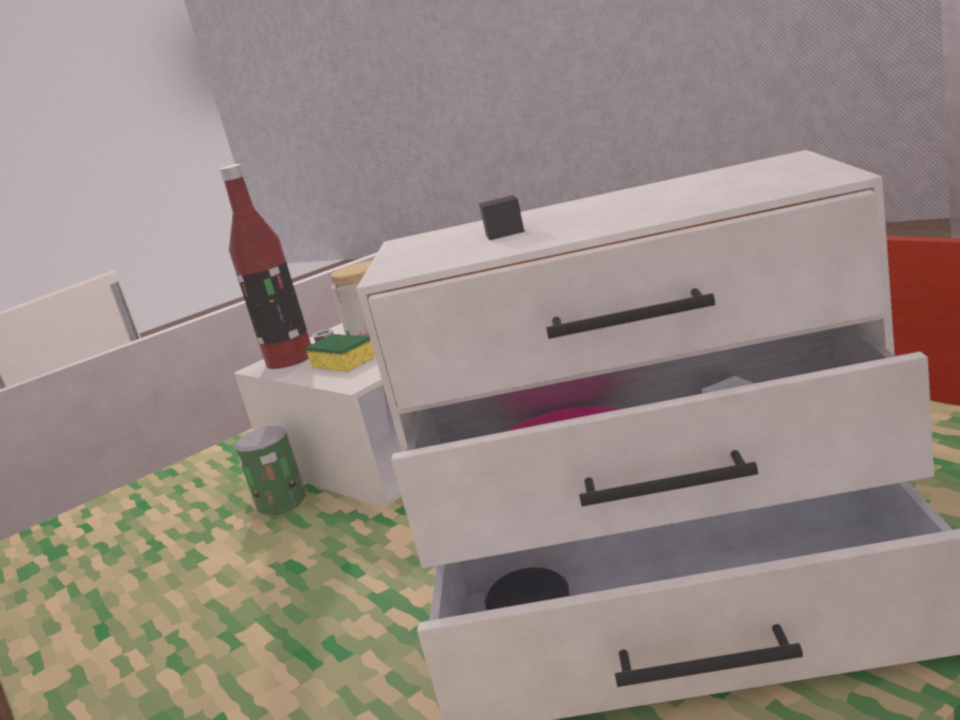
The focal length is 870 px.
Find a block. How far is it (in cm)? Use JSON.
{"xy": [501, 217], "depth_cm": 85.7}
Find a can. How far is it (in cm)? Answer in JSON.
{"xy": [270, 470], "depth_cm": 122.2}
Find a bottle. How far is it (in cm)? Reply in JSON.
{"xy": [264, 279], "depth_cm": 127.4}
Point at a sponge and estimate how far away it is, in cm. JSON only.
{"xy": [340, 352], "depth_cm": 122.2}
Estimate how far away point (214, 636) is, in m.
0.993
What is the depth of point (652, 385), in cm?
93.6
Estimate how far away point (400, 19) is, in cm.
526.7
